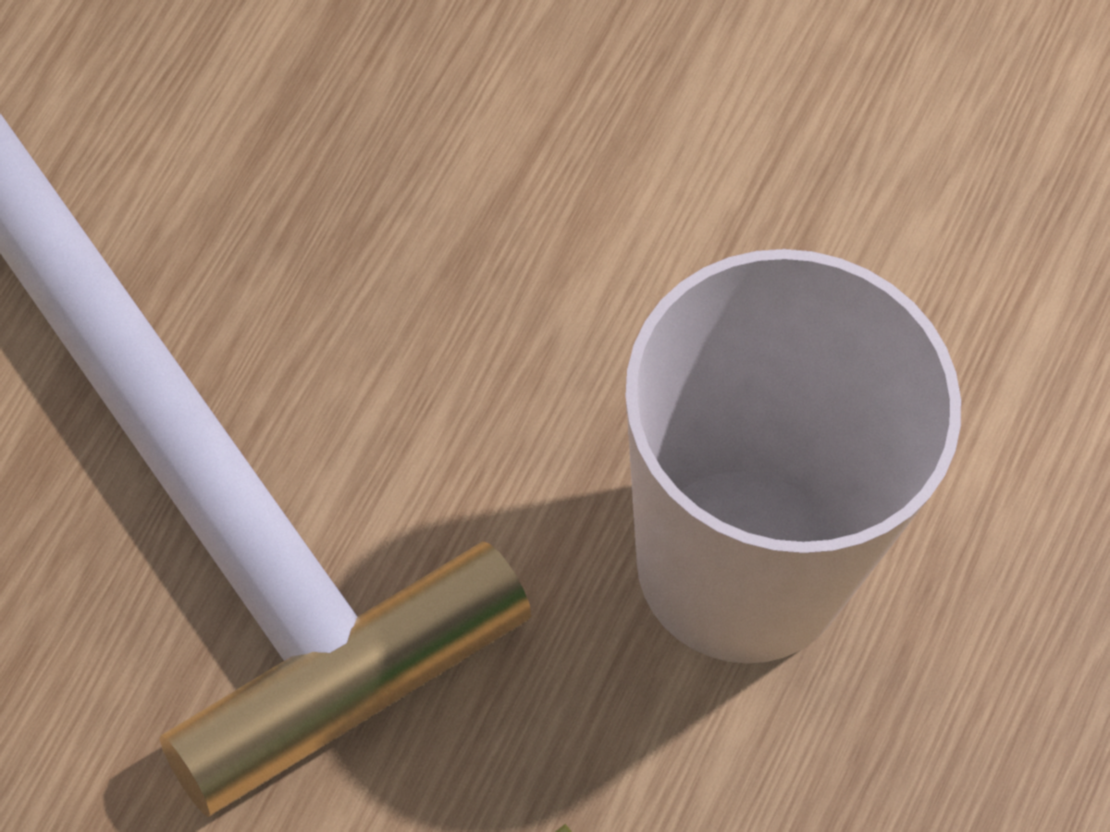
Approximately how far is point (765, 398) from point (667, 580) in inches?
2.58

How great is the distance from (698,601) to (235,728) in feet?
0.443

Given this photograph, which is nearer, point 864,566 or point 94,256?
point 864,566

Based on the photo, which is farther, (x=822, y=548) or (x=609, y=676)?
(x=609, y=676)

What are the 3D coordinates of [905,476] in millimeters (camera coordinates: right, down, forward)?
(98, 17, 946)

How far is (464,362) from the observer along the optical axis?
3.385 feet

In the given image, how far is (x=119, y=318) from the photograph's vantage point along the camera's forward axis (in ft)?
3.286

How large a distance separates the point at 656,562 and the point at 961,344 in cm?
14.9

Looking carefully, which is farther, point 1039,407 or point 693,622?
point 1039,407

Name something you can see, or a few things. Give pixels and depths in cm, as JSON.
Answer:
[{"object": "cup", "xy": [780, 446], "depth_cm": 100.3}]

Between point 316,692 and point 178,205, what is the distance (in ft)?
0.588

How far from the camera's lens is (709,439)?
0.998 metres

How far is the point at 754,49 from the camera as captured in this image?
1.089 metres

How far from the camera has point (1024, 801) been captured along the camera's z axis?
3.223ft

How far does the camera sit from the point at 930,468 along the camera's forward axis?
2.999 feet

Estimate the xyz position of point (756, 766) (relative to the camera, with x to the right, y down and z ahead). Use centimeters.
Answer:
(5.9, 10.2, 98.1)

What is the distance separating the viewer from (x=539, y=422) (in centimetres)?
102.5

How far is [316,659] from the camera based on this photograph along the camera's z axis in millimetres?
959
